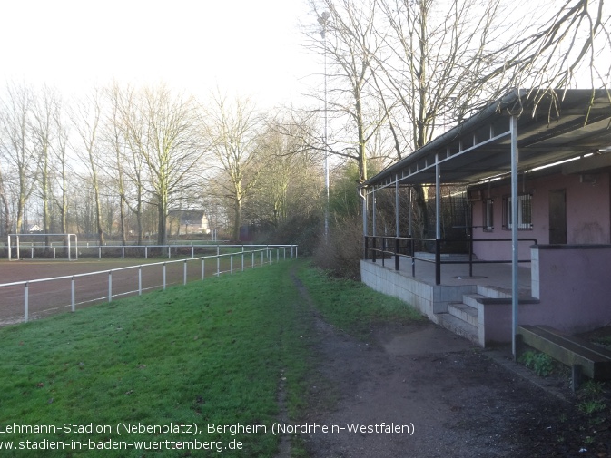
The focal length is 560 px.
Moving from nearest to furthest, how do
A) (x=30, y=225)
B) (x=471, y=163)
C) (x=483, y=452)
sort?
(x=483, y=452) → (x=471, y=163) → (x=30, y=225)

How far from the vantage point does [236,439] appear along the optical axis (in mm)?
4718

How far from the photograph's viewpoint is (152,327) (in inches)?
397

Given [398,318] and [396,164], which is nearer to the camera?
[398,318]

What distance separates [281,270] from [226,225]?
105ft

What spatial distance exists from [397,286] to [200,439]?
783cm

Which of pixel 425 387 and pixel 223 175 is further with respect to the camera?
pixel 223 175

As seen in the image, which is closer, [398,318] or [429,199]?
[398,318]

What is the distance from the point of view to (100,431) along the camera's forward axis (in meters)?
4.94

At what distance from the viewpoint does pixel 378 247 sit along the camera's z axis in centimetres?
1805

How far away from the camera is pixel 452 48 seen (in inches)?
613

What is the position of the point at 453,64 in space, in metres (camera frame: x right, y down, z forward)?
(1.83, -2.04, 6.79)

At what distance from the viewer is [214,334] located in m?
9.38

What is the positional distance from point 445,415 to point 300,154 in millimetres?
22972

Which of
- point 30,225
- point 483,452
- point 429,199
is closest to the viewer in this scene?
point 483,452

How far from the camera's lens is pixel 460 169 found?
1223 cm

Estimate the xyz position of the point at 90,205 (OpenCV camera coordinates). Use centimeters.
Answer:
(-1978, -218, 5305)

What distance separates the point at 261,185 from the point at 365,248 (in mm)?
27442

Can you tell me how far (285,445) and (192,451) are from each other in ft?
2.44

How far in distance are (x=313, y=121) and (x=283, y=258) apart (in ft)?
40.2

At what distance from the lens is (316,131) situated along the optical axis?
895 inches

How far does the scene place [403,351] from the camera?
7.64 meters

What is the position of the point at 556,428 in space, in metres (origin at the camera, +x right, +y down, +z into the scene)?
(2.03, 1.61, 4.36)
